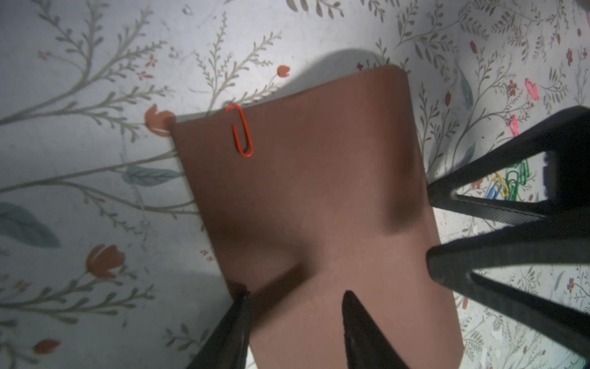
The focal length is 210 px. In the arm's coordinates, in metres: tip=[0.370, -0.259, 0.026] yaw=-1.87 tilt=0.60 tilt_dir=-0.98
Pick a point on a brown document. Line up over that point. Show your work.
Brown document: at (318, 218)
Going straight down, the gripper lands at: (285, 288)
Offset right in the picture ≈ 0.019 m
Offset up in the picture ≈ 0.033 m
Picture right, in the arm's axes = (cos(yaw), sin(yaw)) = (cos(-1.87), sin(-1.87)) = (-0.295, -0.956)
Picture up, in the arm's axes = (-sin(yaw), cos(yaw)) = (0.956, -0.295)
Move = offset right * picture right + offset up * picture up = 0.019 * (-0.295, -0.956) + 0.033 * (0.956, -0.295) = (0.026, -0.028) m
Target = tip + move = (0.370, -0.259) + (0.026, -0.028) = (0.396, -0.287) m
Distance to move = sqrt(0.026^2 + (-0.028)^2) = 0.038 m
Lined up to begin with (within 0.02 m)? 0.038 >= 0.02, so no
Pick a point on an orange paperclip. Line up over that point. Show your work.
Orange paperclip: at (230, 106)
Going straight down, the gripper lands at: (285, 288)
Offset right in the picture ≈ -0.027 m
Offset up in the picture ≈ 0.083 m
Picture right, in the arm's axes = (cos(yaw), sin(yaw)) = (cos(-1.87), sin(-1.87)) = (-0.295, -0.956)
Picture up, in the arm's axes = (-sin(yaw), cos(yaw)) = (0.956, -0.295)
Move = offset right * picture right + offset up * picture up = -0.027 * (-0.295, -0.956) + 0.083 * (0.956, -0.295) = (0.087, 0.001) m
Target = tip + move = (0.370, -0.259) + (0.087, 0.001) = (0.457, -0.258) m
Distance to move = sqrt(0.087^2 + 0.001^2) = 0.087 m
Lined up to begin with (within 0.02 m)? 0.087 >= 0.02, so no
